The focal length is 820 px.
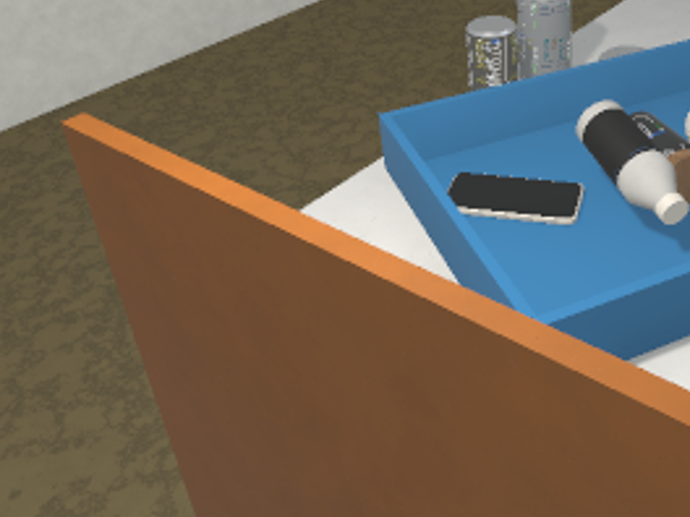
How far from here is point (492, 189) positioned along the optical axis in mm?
915

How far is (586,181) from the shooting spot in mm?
914

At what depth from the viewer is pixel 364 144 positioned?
9.531ft

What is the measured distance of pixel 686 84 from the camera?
1042mm

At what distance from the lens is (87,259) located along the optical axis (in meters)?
2.60

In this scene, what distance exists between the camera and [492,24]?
1.01 metres

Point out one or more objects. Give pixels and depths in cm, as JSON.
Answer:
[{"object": "phone", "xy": [516, 197], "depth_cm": 89.7}, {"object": "bottle", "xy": [631, 160], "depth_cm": 77.6}]

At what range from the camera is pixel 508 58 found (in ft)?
3.33

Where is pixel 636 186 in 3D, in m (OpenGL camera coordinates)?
(0.282, 0.066, -0.770)

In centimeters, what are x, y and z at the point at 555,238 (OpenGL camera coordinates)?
(21.7, 1.8, -84.2)

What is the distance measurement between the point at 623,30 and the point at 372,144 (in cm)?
169.6

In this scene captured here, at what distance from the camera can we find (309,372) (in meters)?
0.65
